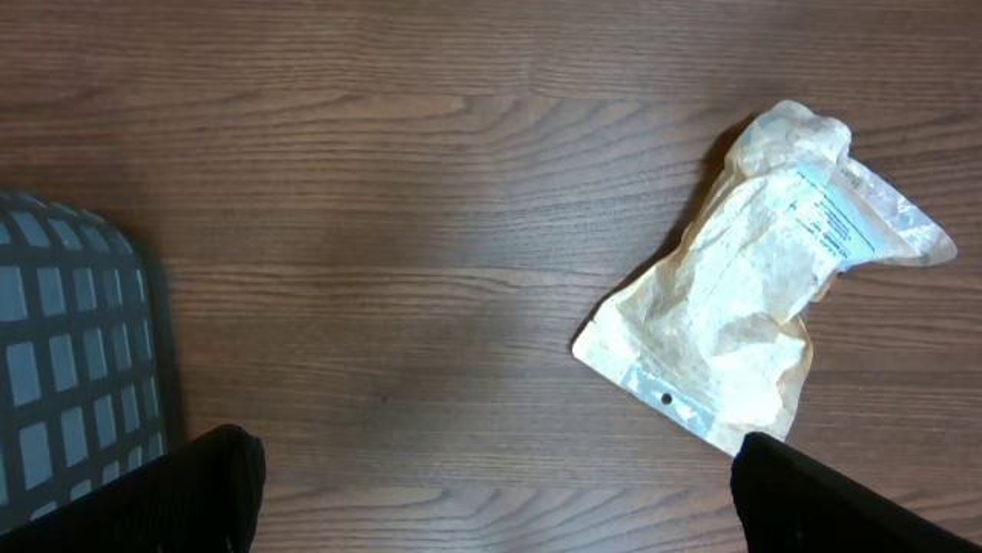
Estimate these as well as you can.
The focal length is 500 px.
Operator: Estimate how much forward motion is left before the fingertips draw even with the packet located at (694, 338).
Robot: Approximately 20.9 cm.
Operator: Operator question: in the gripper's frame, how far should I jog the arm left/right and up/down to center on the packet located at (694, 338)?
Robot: Right by 13.4 cm, down by 11.0 cm.
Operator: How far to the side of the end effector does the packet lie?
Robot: Right by 13.4 cm.
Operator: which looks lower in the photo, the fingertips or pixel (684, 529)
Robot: Pixel (684, 529).
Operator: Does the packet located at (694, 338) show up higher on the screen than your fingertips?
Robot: Yes.
